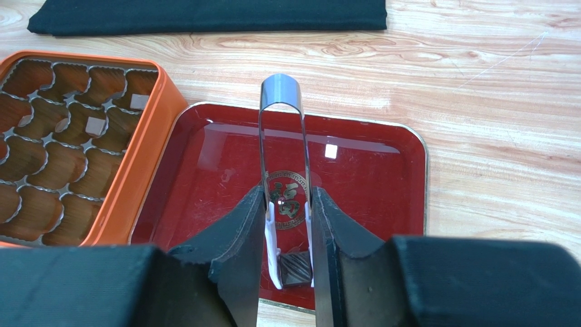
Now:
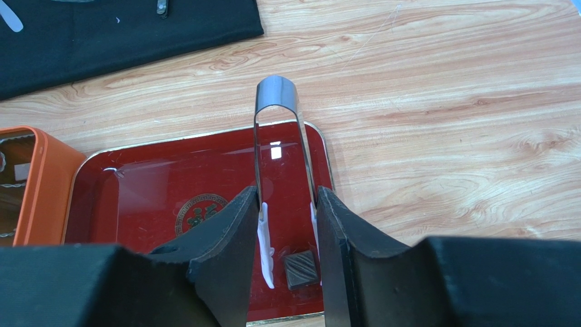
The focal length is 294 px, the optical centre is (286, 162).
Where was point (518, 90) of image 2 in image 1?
out of view
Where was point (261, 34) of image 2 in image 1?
[382, 30]
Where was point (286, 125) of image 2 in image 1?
[385, 127]
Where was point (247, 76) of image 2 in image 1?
[357, 67]
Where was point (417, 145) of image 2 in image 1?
[528, 189]
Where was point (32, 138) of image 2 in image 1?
[153, 74]
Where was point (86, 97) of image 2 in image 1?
[200, 49]
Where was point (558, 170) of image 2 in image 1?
out of view
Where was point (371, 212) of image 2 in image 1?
hidden
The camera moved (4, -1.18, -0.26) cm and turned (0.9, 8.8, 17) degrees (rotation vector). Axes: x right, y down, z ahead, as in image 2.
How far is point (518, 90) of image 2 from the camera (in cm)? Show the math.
In image 1: out of view, so can't triangulate
Estimated depth ≈ 29.5 cm
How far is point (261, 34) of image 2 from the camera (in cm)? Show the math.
In image 1: (382, 30)
Lens distortion: small
Without the rotation = (382, 30) rotated by (-0.9, -8.8, -17) degrees = (294, 24)
Parallax in x = 294 - 261 = 33 px
Pixels from centre = 294 - 286 = 8 px
Depth = (focal length * move right - pixels from centre * move ahead) / parallax = (294 * 4 - 8 * (-0.26)) / 33 = (1176 - (-2.08)) / 33 = 1178.08 / 33 = 35.7 cm
